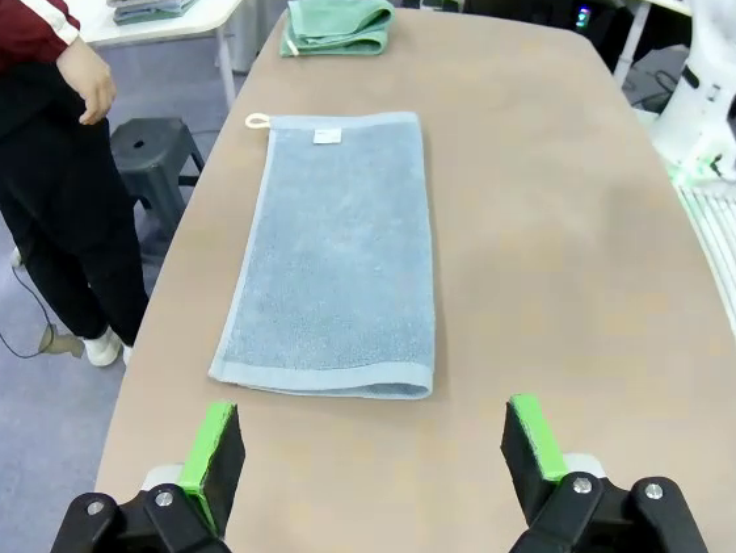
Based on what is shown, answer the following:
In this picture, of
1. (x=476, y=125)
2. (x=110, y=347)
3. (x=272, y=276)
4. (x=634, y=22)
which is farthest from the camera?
(x=634, y=22)

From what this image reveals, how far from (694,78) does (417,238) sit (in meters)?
0.649

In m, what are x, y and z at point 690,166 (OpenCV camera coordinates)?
(0.612, -0.211, 0.743)

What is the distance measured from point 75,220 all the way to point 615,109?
3.148 feet

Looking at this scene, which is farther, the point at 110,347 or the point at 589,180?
the point at 110,347

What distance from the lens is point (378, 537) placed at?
30.1cm

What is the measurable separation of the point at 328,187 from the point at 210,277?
0.160m

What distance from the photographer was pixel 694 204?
727 millimetres

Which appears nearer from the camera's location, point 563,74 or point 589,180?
point 589,180

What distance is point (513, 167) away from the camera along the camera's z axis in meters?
0.538

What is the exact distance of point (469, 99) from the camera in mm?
625

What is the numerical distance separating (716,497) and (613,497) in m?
0.356

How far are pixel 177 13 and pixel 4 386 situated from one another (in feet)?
4.228

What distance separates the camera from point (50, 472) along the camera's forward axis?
1091mm

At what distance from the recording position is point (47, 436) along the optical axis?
45.37 inches

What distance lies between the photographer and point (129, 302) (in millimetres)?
1040

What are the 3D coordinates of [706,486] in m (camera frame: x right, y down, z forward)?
(0.294, 0.182, 0.310)

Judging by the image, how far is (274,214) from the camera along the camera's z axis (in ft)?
1.570

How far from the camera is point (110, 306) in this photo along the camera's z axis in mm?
1028

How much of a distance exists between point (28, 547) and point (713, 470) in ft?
5.060

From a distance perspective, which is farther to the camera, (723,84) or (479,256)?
(723,84)

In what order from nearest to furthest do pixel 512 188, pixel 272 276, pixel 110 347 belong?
pixel 272 276
pixel 512 188
pixel 110 347

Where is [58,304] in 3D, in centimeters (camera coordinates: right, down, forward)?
(-78.8, 6.9, 103.6)
